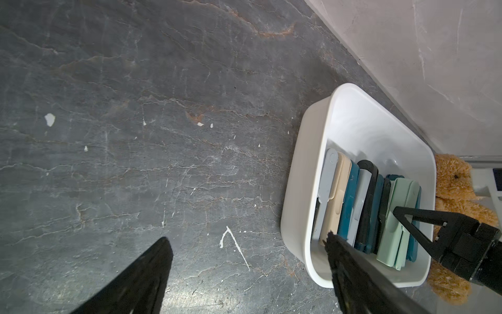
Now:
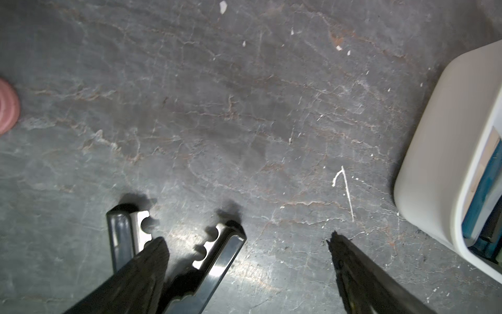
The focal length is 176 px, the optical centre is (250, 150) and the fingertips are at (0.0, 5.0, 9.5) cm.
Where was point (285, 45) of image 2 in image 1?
[138, 137]
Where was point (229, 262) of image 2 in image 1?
out of view
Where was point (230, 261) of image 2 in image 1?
out of view
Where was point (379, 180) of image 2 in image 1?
[268, 224]
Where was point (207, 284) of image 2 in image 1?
out of view
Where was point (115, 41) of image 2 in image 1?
out of view
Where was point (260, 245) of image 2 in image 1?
out of view
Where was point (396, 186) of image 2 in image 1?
[280, 226]
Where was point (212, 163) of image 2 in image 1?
[65, 282]
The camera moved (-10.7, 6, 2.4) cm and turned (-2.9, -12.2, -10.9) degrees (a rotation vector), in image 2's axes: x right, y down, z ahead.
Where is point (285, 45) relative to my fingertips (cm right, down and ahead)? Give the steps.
Same point in image 1: (138, 137)
Lens distortion: small
With the camera's turn undone = (138, 137) rotated by (2.9, 12.2, 10.9) degrees = (189, 114)
Parallax in x = 189 - 285 = -96 px
Pixels from centre = 189 - 250 = -61 px
Depth = (focal length * move right - pixels from centre * move ahead) / parallax = (176 * (-10.7) - (-61) * 2.4) / (-96) = (-1883.2 - (-146.4)) / (-96) = -1736.8 / (-96) = 18.1 cm
Right of the camera ~ 3.5 cm
Down from the camera ~ -10.1 cm
Offset = (right, down, depth) - fingertips = (3.5, -10.1, 18.1) - (0.0, 5.0, 9.5) = (3.5, -15.1, 8.6) cm
Between the fingers? no
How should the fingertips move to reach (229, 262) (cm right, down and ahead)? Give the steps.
Same point in image 1: out of view, so can't triangulate
Depth ~ 15.3 cm
Right of the camera ~ -1.8 cm
Down from the camera ~ 9.1 cm
Offset = (right, down, depth) - fingertips = (-1.8, 9.1, 15.3) - (0.0, 5.0, 9.5) = (-1.8, 4.1, 5.8) cm
Between the fingers? no
